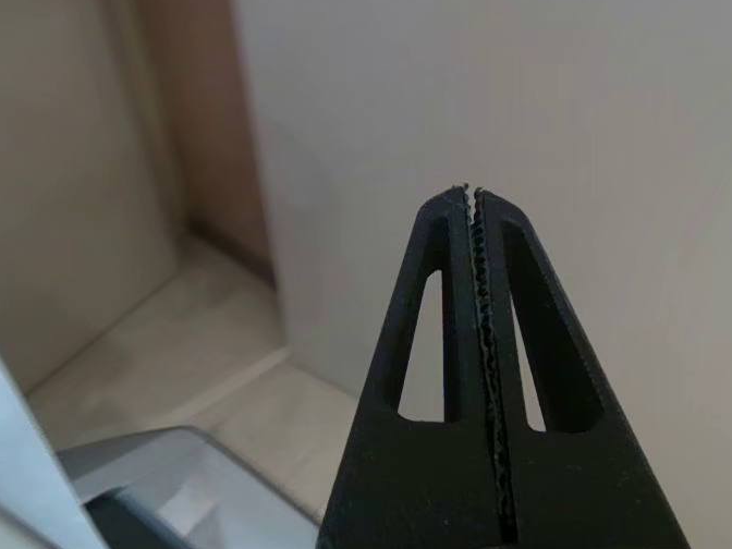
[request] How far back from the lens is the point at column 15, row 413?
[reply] Roughly 28.5 cm from the viewpoint.
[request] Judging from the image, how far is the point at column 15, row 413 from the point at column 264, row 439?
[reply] ~72.7 cm
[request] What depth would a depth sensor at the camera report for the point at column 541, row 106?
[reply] Maybe 51.2 cm.
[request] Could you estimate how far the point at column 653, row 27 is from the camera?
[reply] It's roughly 42.2 cm from the lens.
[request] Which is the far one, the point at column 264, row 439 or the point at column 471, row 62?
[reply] The point at column 264, row 439, it's more distant.
